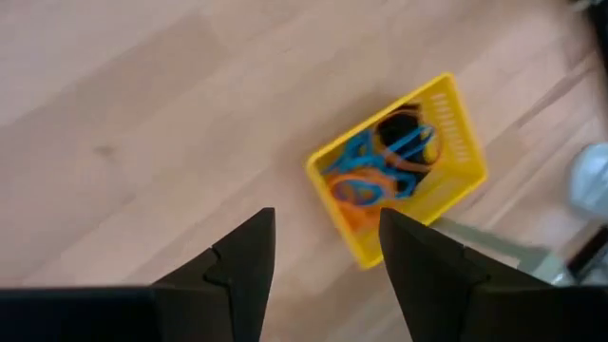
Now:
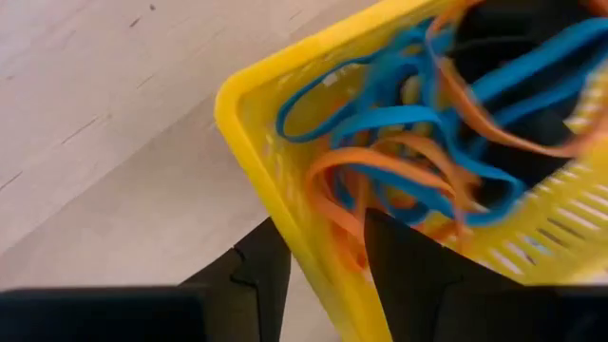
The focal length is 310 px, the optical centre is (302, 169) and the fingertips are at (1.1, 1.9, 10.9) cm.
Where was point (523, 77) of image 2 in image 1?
[404, 144]
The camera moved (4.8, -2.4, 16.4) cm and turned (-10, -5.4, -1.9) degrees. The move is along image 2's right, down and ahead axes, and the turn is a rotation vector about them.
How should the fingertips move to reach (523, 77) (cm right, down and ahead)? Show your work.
Match in image 1: (404, 144)
Lens distortion: small
Without the rotation = (404, 144) rotated by (10, 5.4, 1.9) degrees = (443, 90)
Disparity in x = 443 − 523 = -80 px
Pixels from centre = 443 − 302 = 141 px
Depth = (focal length × move right − pixels from centre × move ahead) / disparity = (310 × 4.8 − 141 × 16.4) / (-80) = (1488 − 2312.4) / (-80) = -824.4 / (-80) = 10.3 cm
Right of the camera = (x − centre x) × depth / focal length = (523 − 302) × 10.3 / 310 = 7.3 cm
Down from the camera = (y − centre y) × depth / focal length = (77 − 169) × 10.3 / 310 = -3.1 cm
Offset = (right, down, depth) − fingertips = (7.3, -3.1, 10.3) − (1.1, 1.9, 10.9) = (6.2, -5.0, -0.6) cm
Between the fingers? no
